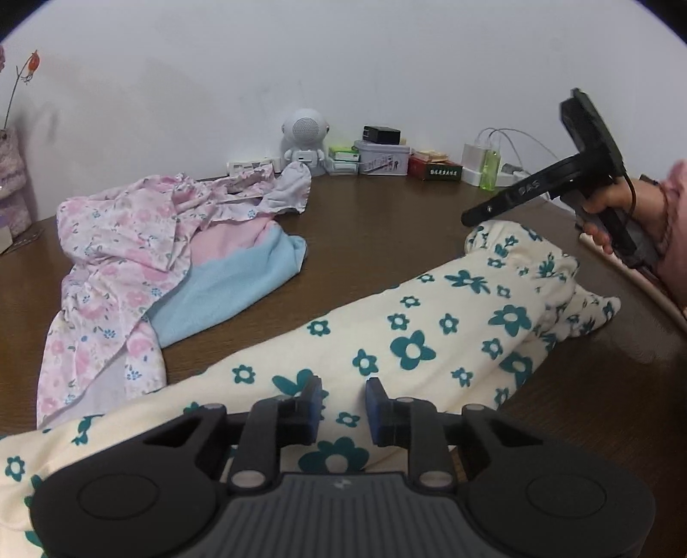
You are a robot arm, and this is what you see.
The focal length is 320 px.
Looking at this photo, what's the depth of the white robot speaker at (305,142) (millimeters)? Digits only.
528
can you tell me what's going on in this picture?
a black gripper is over a cream cloth with teal flowers on a brown table, with more fabric and small items behind it and a person's hand holding a black device on the right.
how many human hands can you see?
there is one hand, over on the right side.
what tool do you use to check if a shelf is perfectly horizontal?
a spirit level
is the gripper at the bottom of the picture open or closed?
it's open, with a gap between its two black fingers.
